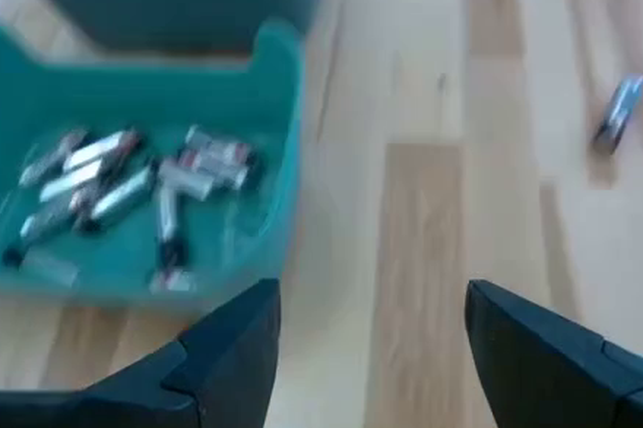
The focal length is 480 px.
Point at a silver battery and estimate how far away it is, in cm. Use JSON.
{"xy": [51, 161], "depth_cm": 29.3}
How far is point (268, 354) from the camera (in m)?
0.09
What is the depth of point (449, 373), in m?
0.23
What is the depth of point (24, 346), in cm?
24.7
